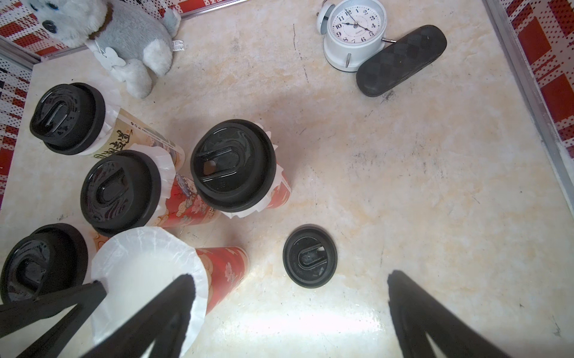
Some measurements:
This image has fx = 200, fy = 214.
In OpenGL-style texture coordinates with v = 0 at the bottom of the image, which has the smaller v, the white alarm clock or the red milk tea cup?
Answer: the red milk tea cup
Viewing this photo upside down, on which side of the red milk tea cup does the white alarm clock appear: right or left?
Answer: left
Reading the image line by line, starting at the top like a page of text, which of the red milk tea cup or the white alarm clock comes earlier?
Answer: the white alarm clock
Knock the red milk tea cup into the white alarm clock: which way does the white alarm clock go on camera, left or right?
Answer: right
